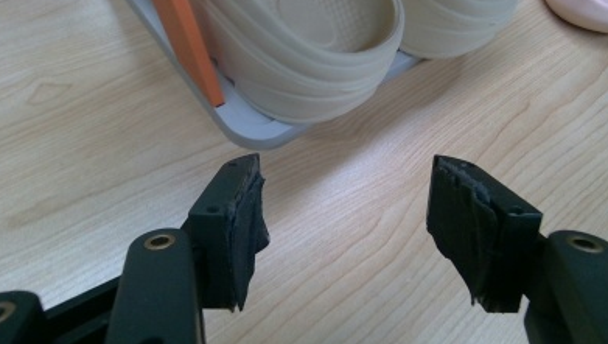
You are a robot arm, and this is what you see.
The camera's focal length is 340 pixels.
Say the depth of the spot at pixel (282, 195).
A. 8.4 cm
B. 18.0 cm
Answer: B. 18.0 cm
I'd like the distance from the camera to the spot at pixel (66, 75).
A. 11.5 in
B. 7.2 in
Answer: B. 7.2 in
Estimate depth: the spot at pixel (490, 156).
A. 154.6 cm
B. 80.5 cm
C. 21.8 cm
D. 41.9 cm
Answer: C. 21.8 cm
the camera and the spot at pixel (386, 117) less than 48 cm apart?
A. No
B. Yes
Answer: B. Yes
